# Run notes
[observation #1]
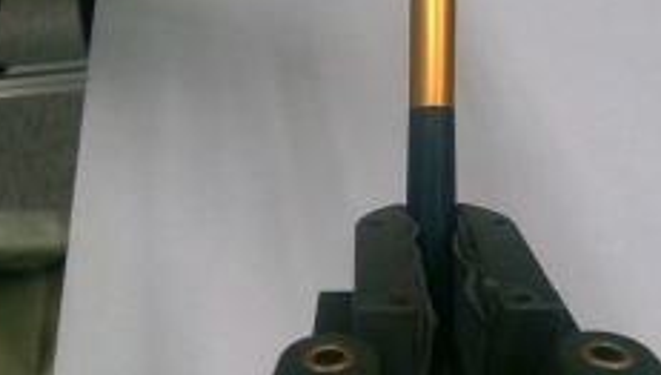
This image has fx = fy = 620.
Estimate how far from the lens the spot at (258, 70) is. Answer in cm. 34.1 centimetres
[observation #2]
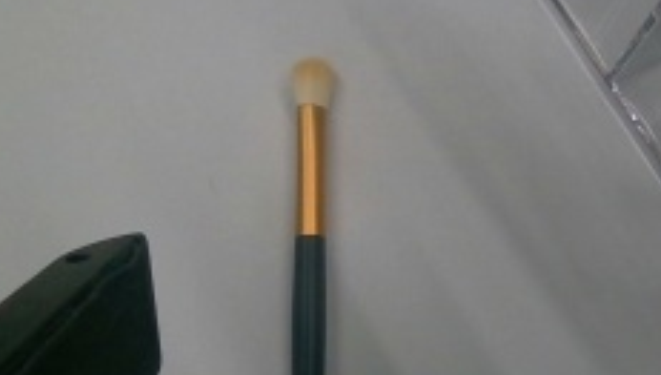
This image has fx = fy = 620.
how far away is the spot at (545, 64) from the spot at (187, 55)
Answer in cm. 9.8 centimetres
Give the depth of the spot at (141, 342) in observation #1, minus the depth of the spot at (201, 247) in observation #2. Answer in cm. 8.1 centimetres
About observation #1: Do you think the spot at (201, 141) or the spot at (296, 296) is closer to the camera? the spot at (296, 296)
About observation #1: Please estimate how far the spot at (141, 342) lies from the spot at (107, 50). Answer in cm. 18.1 centimetres
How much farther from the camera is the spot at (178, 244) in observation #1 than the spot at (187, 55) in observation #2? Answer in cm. 9.3 centimetres
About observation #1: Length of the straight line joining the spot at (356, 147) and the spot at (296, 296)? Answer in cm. 8.6 centimetres
